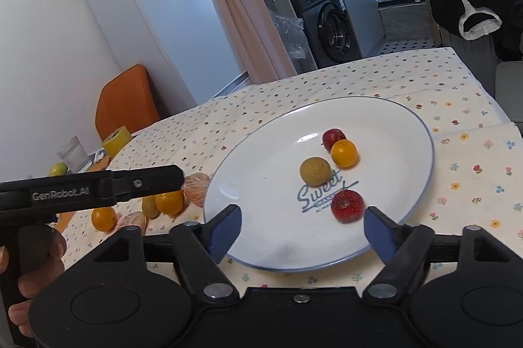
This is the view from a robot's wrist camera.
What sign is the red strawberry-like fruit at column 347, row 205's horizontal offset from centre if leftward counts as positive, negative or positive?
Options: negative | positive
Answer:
negative
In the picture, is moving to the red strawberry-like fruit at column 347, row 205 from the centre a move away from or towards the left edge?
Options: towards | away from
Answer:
away from
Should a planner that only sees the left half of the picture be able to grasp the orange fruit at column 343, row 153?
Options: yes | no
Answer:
no
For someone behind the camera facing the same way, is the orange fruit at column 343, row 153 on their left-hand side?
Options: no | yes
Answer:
no
